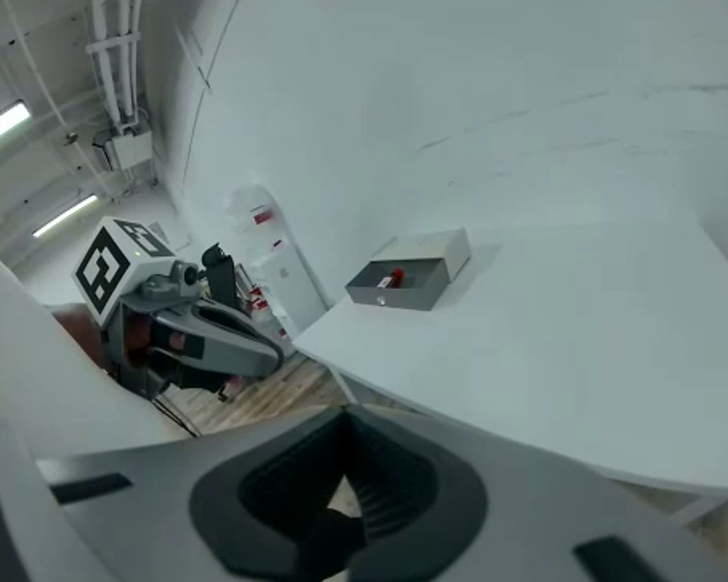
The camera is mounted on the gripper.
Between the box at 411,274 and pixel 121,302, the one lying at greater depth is the box at 411,274.
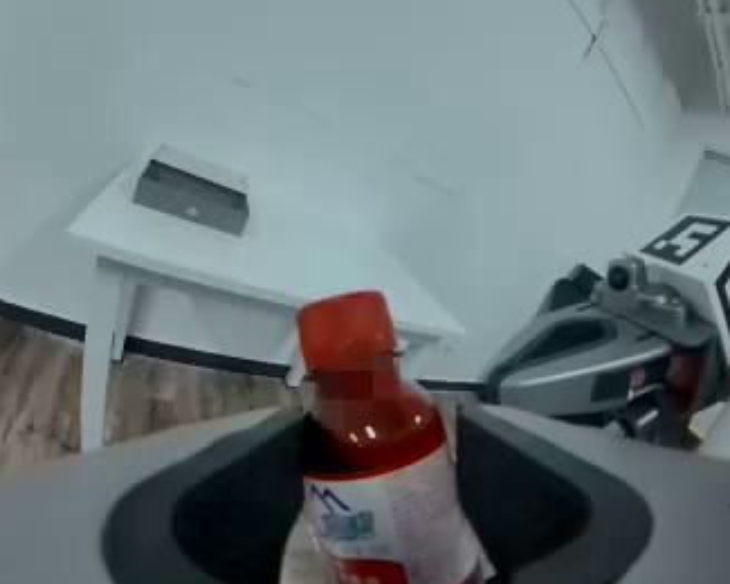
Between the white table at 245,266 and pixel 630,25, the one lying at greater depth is pixel 630,25.
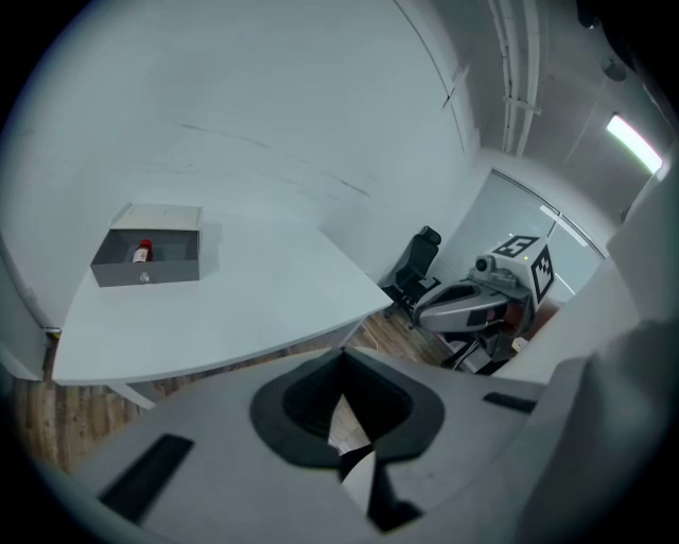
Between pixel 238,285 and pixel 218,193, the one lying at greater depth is pixel 218,193.
